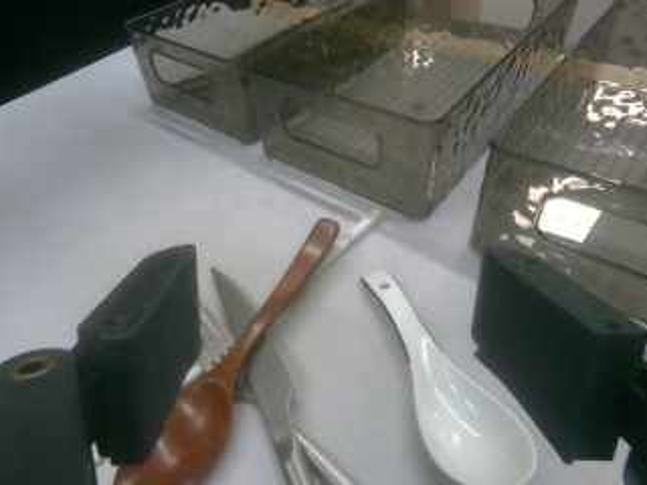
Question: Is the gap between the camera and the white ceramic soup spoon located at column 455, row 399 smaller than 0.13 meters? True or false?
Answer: false

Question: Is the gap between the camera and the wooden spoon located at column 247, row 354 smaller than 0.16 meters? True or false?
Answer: false

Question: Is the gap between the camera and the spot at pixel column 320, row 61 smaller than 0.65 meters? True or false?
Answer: true

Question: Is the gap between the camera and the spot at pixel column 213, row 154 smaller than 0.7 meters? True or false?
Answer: true

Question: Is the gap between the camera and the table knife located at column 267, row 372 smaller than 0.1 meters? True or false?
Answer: false

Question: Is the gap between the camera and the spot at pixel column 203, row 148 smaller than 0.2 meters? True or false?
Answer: false

